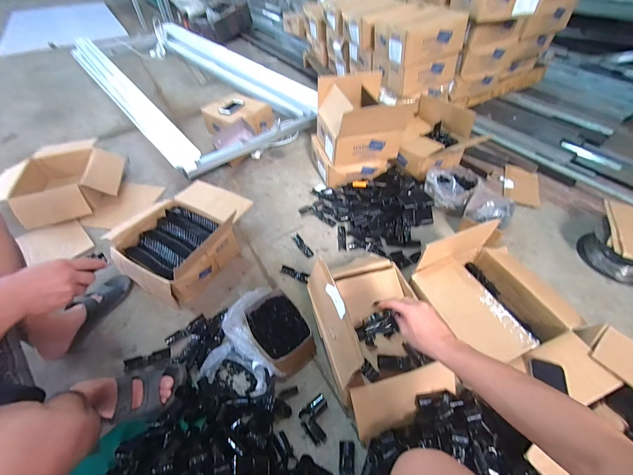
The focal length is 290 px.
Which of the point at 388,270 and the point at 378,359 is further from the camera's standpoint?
the point at 388,270

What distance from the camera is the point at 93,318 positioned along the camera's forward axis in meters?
0.931

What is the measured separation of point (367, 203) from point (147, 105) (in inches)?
50.70

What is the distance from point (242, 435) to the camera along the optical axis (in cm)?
67.2

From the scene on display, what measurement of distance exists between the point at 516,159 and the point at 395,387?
4.132 ft

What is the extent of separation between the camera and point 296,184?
142.5 centimetres

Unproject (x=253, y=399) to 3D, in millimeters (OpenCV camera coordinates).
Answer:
(-163, 418, 754)

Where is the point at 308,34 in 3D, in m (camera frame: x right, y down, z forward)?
(-0.057, -1.390, 2.004)

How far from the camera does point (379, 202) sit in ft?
3.980

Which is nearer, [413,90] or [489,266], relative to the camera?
[489,266]

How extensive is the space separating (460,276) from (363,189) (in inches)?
24.10

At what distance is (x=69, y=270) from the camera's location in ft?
1.772

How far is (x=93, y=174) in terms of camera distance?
4.210 ft

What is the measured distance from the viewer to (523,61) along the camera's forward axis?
1.569 meters

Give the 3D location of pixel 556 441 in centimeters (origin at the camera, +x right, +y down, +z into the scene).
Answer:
(29.9, 25.4, 36.4)

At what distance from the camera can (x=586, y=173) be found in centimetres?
138.4

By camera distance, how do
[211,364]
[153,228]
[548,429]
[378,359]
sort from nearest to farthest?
[548,429] → [378,359] → [211,364] → [153,228]

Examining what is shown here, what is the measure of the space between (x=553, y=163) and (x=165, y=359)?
1.801 m

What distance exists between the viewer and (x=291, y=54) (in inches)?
99.44

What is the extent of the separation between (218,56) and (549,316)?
257.3cm

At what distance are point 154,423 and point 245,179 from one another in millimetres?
1046

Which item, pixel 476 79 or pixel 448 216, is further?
pixel 476 79

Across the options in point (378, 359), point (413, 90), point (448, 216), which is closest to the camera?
point (378, 359)
